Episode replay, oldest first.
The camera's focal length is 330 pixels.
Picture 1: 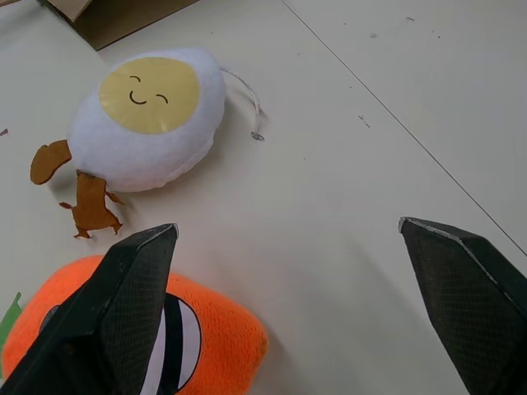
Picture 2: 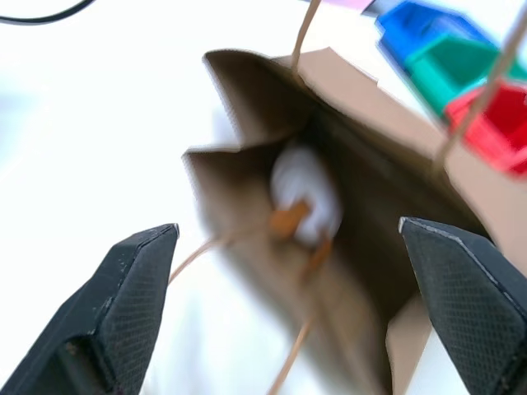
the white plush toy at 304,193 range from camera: 0.240 m
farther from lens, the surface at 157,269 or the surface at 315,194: the surface at 315,194
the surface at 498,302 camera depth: 0.060 m
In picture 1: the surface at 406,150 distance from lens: 0.236 m
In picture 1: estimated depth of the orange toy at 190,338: 0.127 m
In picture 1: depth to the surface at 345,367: 0.161 m
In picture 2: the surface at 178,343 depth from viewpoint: 0.195 m
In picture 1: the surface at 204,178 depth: 0.211 m
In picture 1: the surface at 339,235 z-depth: 0.197 m
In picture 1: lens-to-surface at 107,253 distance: 0.073 m
